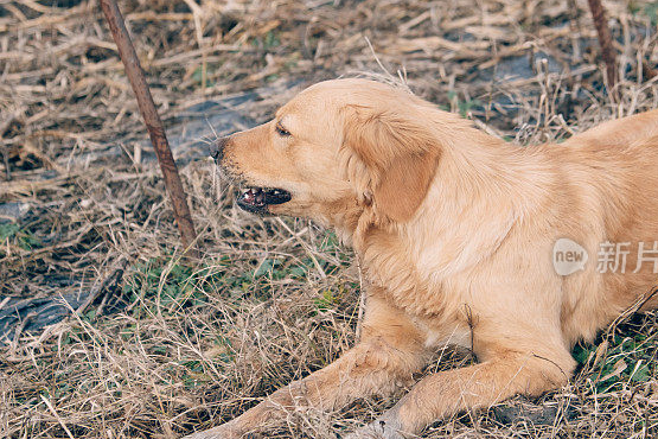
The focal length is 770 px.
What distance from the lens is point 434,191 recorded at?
3.29 meters

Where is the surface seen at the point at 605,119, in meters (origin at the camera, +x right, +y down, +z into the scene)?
(1.83, -0.66, 5.10)

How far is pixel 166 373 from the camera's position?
358cm

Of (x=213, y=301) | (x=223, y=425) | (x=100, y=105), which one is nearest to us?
(x=223, y=425)

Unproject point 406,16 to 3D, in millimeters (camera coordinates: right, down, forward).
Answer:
(681, -1789, 6847)

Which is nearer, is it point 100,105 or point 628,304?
point 628,304

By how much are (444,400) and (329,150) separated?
3.82 ft

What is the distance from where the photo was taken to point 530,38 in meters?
6.19

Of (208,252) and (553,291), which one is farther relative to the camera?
(208,252)

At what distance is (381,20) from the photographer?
6.72 meters

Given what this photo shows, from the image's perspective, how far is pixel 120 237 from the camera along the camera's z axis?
4634mm

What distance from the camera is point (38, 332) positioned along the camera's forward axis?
13.4 ft

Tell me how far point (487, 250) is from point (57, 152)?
3.61m

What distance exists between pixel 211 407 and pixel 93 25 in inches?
186

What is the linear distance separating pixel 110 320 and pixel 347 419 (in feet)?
4.80

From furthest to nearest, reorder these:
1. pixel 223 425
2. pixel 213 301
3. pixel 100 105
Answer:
pixel 100 105
pixel 213 301
pixel 223 425

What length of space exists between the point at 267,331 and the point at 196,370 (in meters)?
0.39

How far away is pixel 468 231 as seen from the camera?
328cm

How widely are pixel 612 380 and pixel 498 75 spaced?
304 centimetres

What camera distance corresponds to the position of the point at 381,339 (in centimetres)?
357

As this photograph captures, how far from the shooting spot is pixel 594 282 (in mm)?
3546

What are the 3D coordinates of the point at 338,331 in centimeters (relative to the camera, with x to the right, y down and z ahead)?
(5, 56, 382)

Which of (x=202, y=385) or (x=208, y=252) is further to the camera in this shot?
(x=208, y=252)
